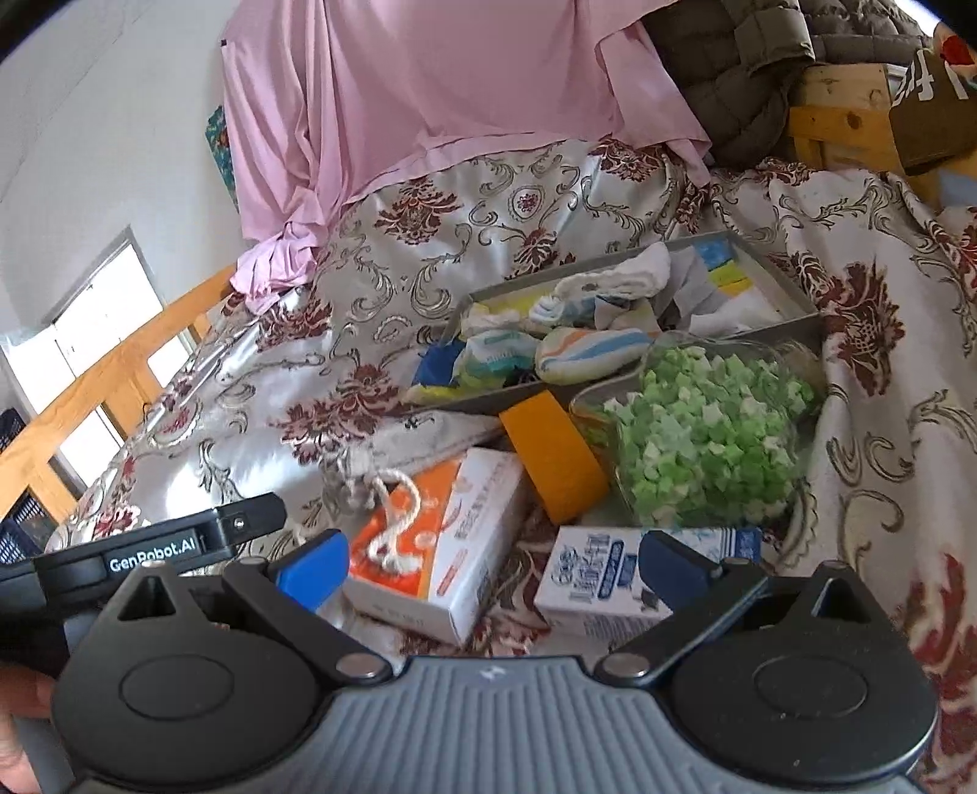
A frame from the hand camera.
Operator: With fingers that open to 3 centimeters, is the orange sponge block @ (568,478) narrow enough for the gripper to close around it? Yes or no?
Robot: no
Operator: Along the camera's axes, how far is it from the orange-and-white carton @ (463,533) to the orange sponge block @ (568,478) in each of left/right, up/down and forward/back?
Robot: right: 6.1 centimeters, up: 3.0 centimeters, forward: 1.2 centimeters
